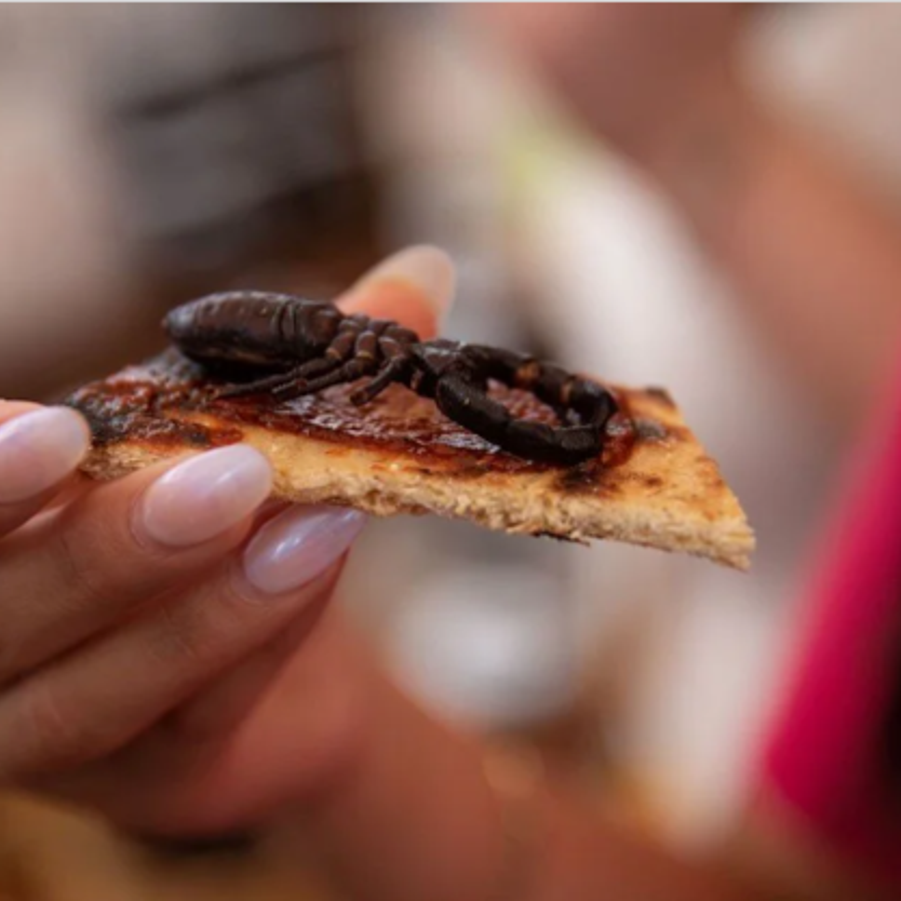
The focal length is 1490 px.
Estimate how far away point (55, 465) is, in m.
0.184
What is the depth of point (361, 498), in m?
0.196
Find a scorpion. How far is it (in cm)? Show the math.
Location: (385, 357)
Edge pixels: (165, 318), (606, 422)
Span in the image = √((606 - 165)² + (422 - 318)²) = 453 px
True span ≈ 6.3 cm
Depth = focal length · true span / span in the image = 1490 · 6.3 / 453 = 20.7 cm
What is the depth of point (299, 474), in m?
0.196
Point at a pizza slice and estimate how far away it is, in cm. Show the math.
Location: (431, 461)
Edge pixels: (68, 402), (742, 513)
Span in the image = √((742 - 68)² + (513 - 402)²) = 683 px
True span ≈ 9.1 cm
Depth = focal length · true span / span in the image = 1490 · 9.1 / 683 = 19.9 cm
